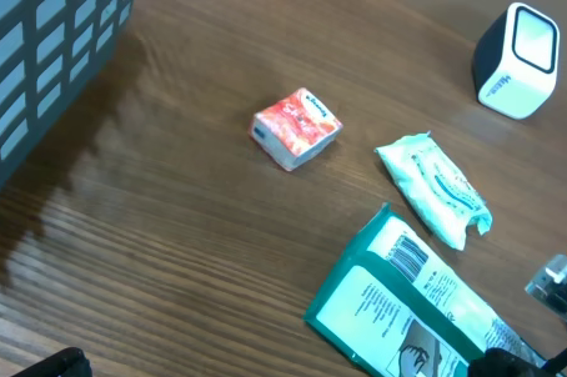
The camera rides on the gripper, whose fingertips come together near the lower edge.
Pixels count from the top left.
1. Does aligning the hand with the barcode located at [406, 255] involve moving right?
yes
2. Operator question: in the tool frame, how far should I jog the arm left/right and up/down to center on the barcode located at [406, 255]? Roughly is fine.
94 mm to the right, 89 mm down
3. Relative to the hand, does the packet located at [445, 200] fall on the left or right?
right
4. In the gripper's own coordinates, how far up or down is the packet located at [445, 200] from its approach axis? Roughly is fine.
76 mm down
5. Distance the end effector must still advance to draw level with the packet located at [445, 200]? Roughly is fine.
approximately 287 mm
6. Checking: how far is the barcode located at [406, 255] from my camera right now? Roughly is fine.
approximately 318 mm
